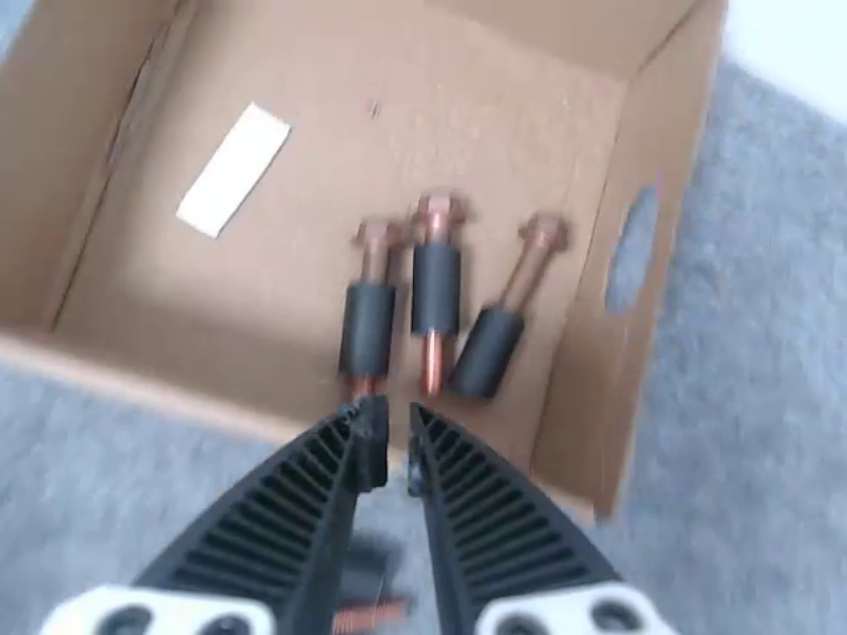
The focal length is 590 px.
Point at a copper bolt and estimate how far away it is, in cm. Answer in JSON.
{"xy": [545, 232], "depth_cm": 22.5}
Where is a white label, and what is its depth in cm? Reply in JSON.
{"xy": [240, 162], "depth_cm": 22.6}
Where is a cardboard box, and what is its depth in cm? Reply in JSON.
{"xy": [531, 105], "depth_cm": 24.8}
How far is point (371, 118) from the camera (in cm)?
23.7
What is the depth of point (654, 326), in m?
0.178
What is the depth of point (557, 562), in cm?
8.7
